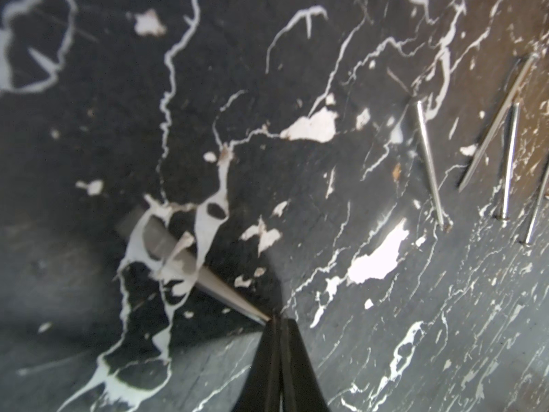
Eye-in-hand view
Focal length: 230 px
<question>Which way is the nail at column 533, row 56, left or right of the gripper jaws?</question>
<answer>Right</answer>
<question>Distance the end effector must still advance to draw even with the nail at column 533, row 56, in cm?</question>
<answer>Approximately 7.1 centimeters</answer>
